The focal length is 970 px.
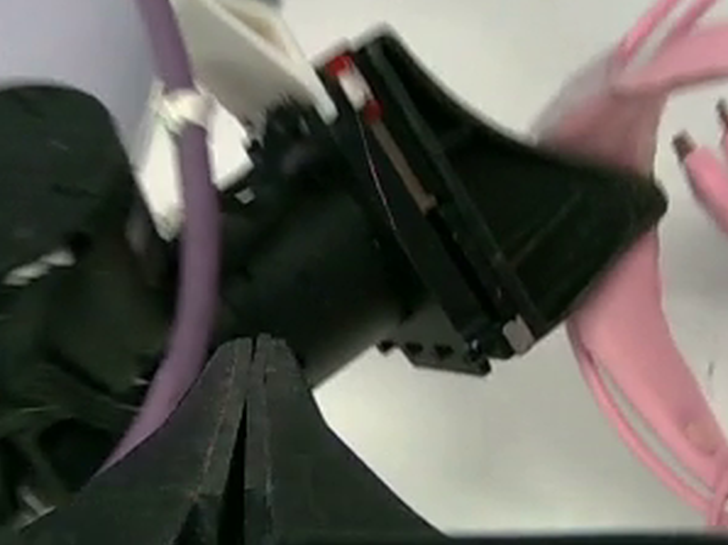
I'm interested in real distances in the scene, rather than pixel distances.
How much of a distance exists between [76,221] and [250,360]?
0.061 meters

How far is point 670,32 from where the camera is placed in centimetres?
28.5

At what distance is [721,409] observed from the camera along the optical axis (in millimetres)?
380

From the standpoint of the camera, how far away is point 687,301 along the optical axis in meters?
0.399

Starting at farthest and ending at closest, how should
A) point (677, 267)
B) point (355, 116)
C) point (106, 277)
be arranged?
point (677, 267) > point (355, 116) > point (106, 277)

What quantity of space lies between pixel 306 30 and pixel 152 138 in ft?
0.506

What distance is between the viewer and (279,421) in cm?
10.7

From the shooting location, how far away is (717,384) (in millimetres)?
384

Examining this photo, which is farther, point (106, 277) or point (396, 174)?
point (396, 174)

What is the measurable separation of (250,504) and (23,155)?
12.6 cm

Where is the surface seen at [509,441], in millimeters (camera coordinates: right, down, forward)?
(64, 74, 436)

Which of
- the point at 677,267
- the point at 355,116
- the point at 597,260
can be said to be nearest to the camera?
the point at 355,116

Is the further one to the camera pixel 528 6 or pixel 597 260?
pixel 528 6

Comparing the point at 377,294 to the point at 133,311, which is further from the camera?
the point at 377,294

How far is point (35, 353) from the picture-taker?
0.188m

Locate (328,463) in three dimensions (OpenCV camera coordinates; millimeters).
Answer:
(-4, 19, 95)

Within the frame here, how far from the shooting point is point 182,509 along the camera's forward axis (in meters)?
0.083

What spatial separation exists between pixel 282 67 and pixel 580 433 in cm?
23.6

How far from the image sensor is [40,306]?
0.179m

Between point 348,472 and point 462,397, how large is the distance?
0.371m

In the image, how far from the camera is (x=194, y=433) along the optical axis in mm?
103

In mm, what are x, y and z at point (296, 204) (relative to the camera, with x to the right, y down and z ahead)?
(-18, -18, 256)

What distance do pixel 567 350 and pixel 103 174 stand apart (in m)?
0.288
